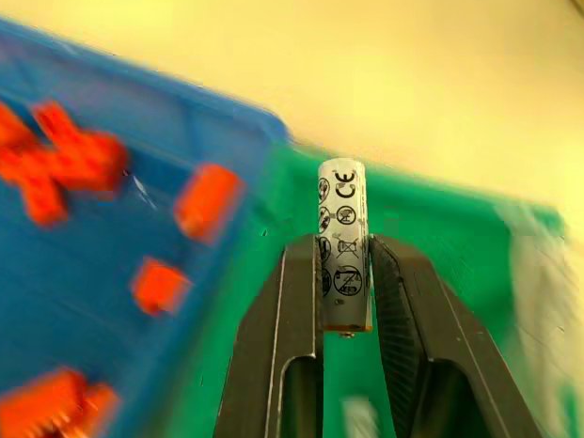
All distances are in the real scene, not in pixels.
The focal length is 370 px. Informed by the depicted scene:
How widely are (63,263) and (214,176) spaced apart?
3.70 inches

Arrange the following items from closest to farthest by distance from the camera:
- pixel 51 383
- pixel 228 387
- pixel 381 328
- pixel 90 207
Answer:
pixel 228 387
pixel 381 328
pixel 51 383
pixel 90 207

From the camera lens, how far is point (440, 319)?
6.2 centimetres

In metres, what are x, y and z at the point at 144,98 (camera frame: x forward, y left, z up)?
(0.197, 0.079, 0.065)

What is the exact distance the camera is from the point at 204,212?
7.70 inches

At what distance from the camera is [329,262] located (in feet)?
0.306

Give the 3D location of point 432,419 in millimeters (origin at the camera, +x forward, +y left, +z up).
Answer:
(61, -23, -33)

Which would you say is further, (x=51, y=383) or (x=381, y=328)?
(x=51, y=383)

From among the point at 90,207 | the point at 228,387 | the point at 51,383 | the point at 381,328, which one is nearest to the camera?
the point at 228,387

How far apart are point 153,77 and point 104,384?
0.152 m

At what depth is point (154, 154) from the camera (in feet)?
0.749

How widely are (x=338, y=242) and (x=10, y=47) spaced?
229mm

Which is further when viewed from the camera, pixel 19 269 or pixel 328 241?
pixel 19 269

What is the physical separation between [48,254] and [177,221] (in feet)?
0.233

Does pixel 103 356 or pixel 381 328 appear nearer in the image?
pixel 381 328

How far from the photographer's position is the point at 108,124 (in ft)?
0.724

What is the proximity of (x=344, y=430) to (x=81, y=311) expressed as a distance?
13.8 centimetres

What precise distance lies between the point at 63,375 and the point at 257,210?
115 mm

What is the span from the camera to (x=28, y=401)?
15.2 centimetres

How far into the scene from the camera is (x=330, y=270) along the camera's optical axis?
93 millimetres

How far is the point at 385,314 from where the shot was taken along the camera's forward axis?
0.077 meters

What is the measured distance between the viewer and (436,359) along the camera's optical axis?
0.056m

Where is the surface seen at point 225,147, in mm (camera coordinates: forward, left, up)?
(201, 36, 39)
